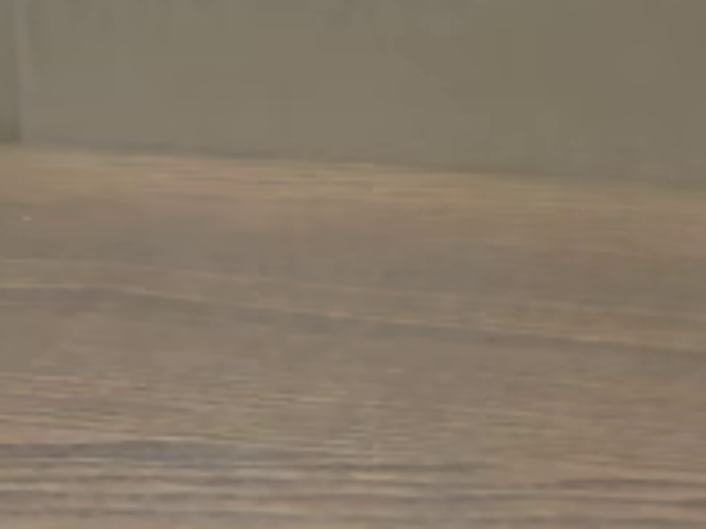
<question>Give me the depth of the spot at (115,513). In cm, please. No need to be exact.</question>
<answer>About 38 centimeters from the camera.</answer>
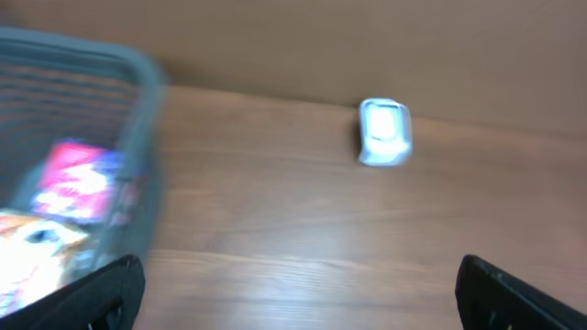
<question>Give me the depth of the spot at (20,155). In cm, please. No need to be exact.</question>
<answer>About 47 centimeters from the camera.</answer>
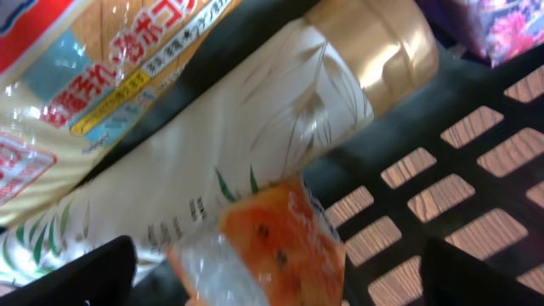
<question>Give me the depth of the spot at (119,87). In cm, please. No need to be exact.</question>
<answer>About 9 centimeters from the camera.</answer>
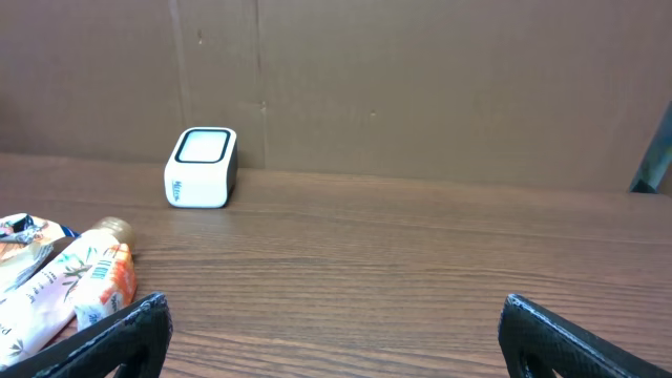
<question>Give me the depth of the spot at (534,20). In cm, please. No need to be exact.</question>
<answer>About 51 centimeters from the camera.</answer>
